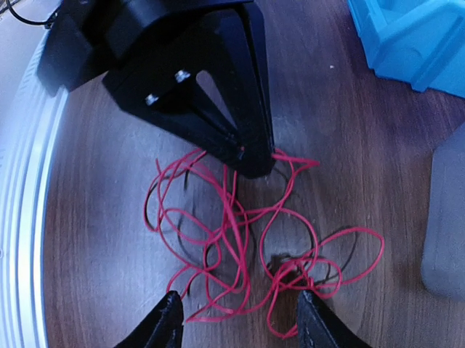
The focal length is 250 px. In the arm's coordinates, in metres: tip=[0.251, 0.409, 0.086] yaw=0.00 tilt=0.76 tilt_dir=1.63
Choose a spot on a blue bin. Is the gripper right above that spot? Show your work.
Blue bin: at (412, 38)
Where the gripper would land: (246, 285)
Error right in the picture: about 0.142 m
Error up in the picture: about 0.166 m
Picture right, in the arm's axes = (cos(yaw), sin(yaw)) = (cos(0.00), sin(0.00)) = (1.000, 0.000)
Picture up, in the arm's axes = (-sin(yaw), cos(yaw)) = (0.000, 1.000)
Move = error right * picture right + error up * picture up = 0.142 * (1.000, 0.000) + 0.166 * (0.000, 1.000) = (0.142, 0.166) m
Target = tip + move = (0.251, 0.409) + (0.142, 0.166) = (0.393, 0.575) m
Length of the move = sqrt(0.142^2 + 0.166^2) = 0.218 m
Lined up (within 0.02 m)? 0.218 >= 0.02, so no
